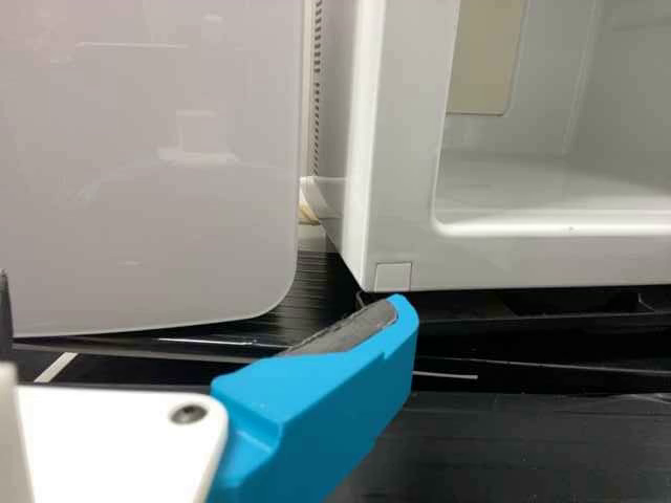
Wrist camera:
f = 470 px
| depth at the spot at pixel (207, 57) | 21.8 cm |
| measured depth of the spot at pixel (196, 87) | 22.2 cm |
| front-most of the spot at pixel (646, 65), the spot at pixel (495, 271) | the spot at pixel (495, 271) |
